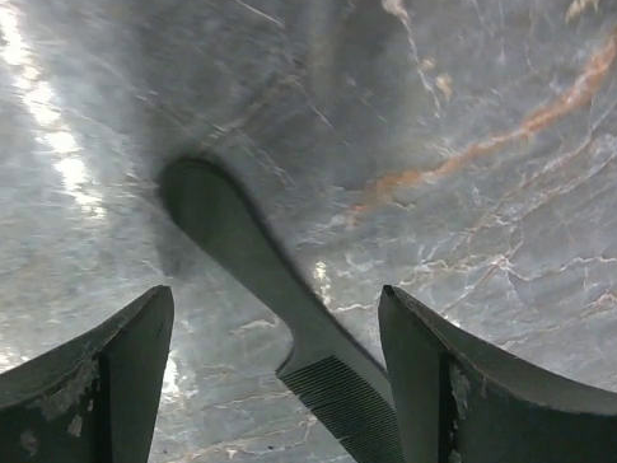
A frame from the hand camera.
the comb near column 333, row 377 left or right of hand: Right.
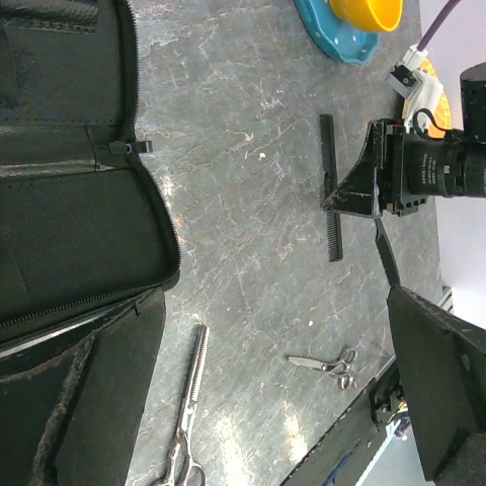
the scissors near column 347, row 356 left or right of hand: Right.
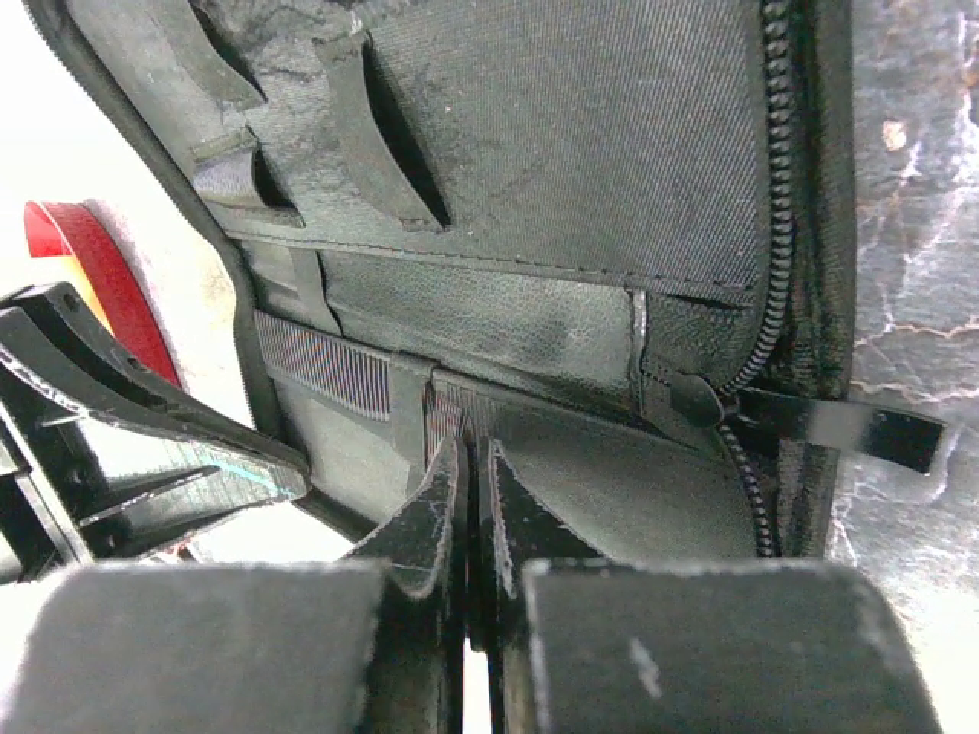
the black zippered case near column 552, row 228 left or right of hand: Right.
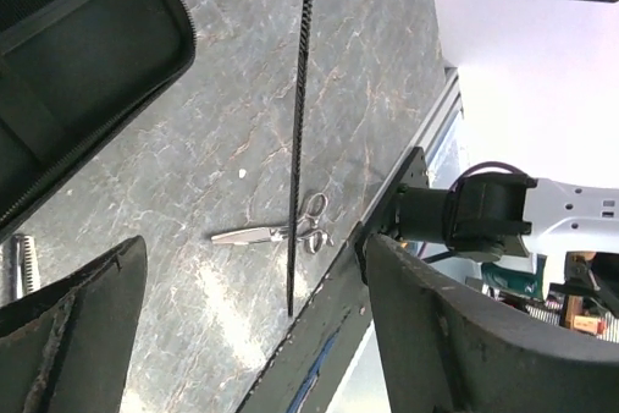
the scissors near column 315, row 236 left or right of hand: Right.
